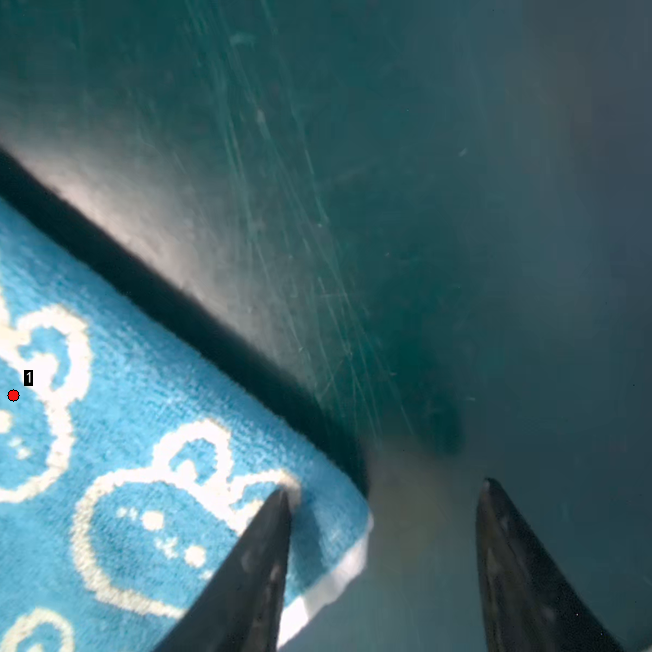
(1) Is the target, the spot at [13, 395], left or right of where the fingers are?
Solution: left
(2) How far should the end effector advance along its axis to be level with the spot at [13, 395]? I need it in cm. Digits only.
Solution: 0.6
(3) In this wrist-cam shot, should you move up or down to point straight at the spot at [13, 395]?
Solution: up
